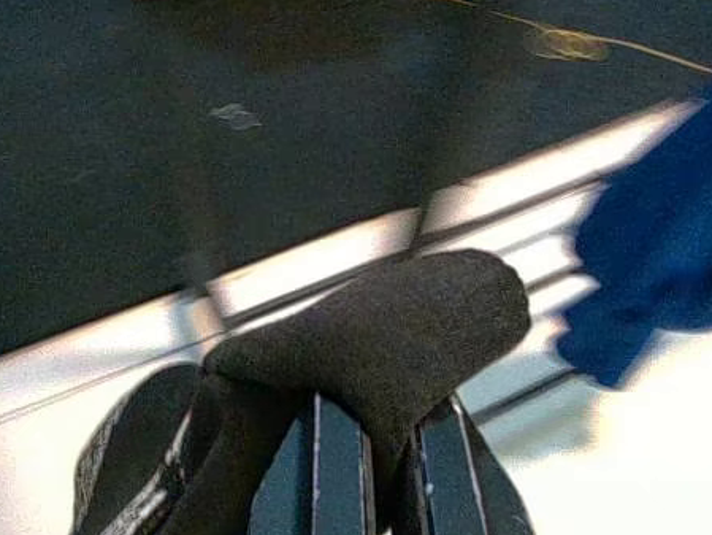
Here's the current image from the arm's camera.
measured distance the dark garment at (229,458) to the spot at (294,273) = 79.6 centimetres
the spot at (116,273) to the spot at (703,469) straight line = 78.0 centimetres
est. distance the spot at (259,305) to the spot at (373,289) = 77.2 centimetres
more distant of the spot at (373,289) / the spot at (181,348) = The spot at (181,348)
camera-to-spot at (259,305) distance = 85.3 centimetres
